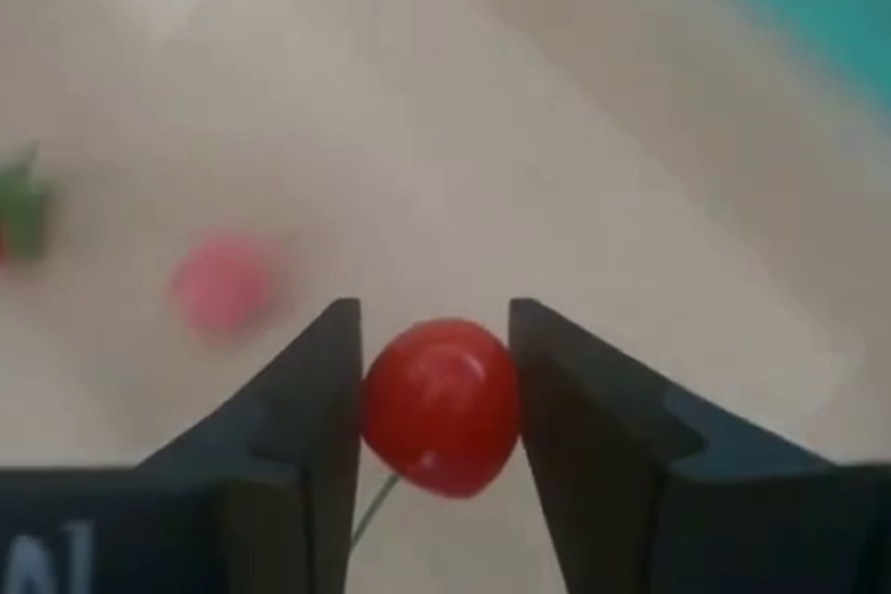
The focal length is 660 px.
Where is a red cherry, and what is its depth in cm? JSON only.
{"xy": [442, 383], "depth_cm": 9.2}
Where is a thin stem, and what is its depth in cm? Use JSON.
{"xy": [369, 516], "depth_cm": 19.8}
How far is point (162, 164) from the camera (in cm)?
22.7
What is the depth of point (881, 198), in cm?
20.7
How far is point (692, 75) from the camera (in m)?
0.221
